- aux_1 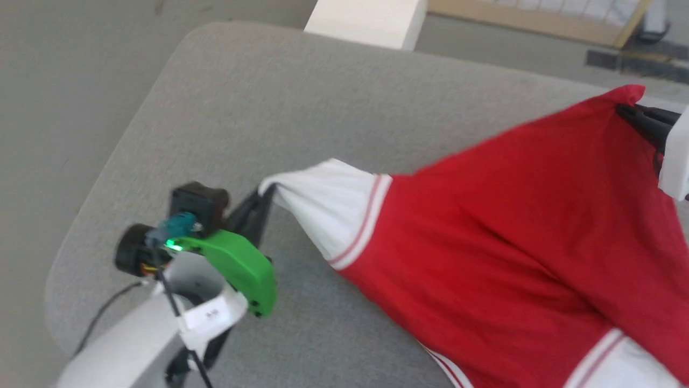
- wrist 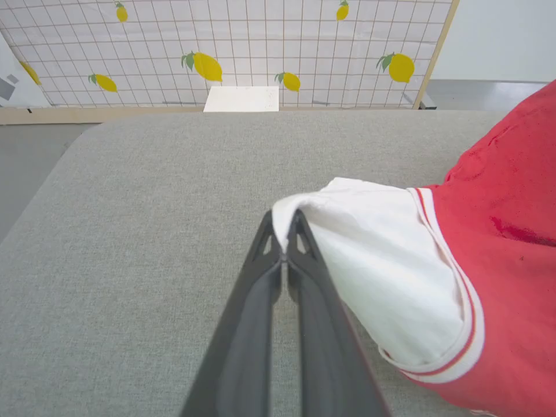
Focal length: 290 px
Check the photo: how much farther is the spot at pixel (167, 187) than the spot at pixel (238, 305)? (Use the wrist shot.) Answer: 0.260 m.
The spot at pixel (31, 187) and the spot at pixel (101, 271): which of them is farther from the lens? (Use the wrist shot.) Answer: The spot at pixel (31, 187).
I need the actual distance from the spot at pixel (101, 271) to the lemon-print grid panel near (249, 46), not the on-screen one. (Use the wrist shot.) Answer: 0.770 m.
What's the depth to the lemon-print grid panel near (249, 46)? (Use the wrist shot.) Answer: 0.808 m.
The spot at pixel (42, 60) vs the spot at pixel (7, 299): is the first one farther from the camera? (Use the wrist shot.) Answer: Yes.
